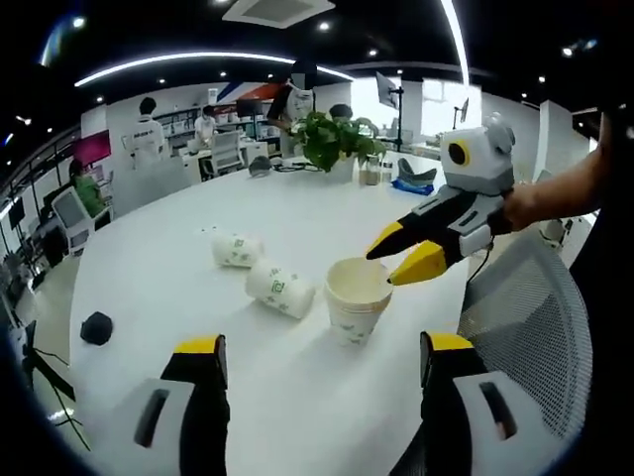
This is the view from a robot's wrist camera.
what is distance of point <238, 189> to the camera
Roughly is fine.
32 inches

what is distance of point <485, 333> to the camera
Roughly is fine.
9 inches

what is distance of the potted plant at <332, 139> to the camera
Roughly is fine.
28 inches

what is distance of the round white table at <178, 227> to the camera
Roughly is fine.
21 inches

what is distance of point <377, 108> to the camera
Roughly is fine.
189 inches

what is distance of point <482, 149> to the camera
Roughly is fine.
5 inches

